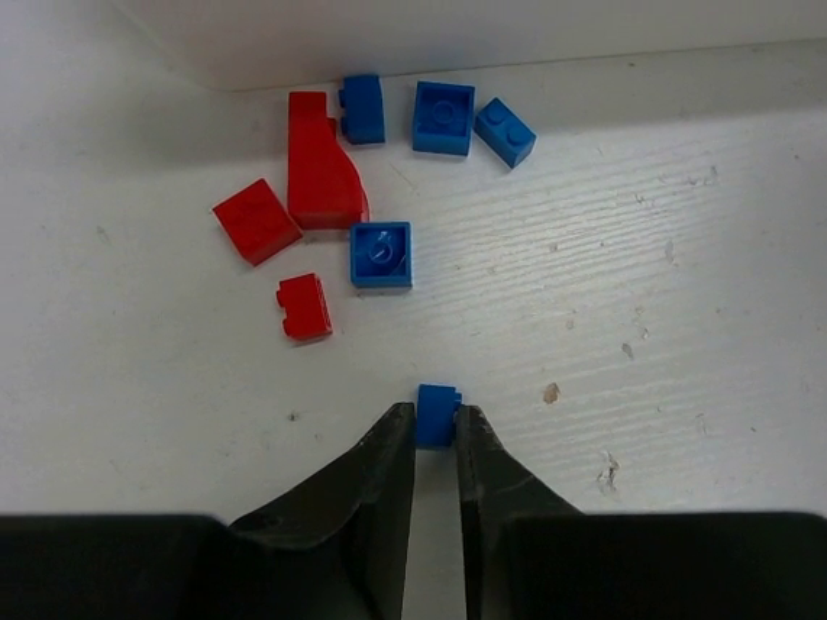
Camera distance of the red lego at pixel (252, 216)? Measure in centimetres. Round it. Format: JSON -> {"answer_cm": 15}
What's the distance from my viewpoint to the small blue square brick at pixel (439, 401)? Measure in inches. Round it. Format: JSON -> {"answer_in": 6}
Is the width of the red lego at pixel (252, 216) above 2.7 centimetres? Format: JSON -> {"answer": false}
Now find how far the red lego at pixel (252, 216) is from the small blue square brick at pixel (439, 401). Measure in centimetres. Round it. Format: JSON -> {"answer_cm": 7}
